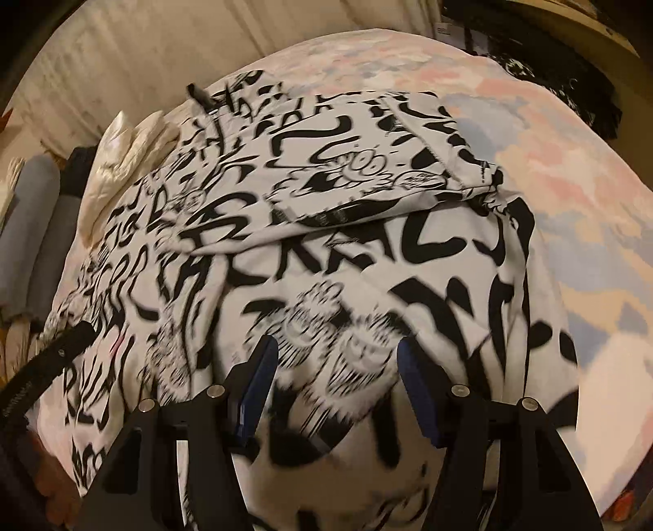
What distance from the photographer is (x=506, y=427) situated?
0.179 ft

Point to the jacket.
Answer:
[367,286]

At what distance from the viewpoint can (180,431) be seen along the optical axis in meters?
0.06

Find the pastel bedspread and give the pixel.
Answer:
(571, 163)
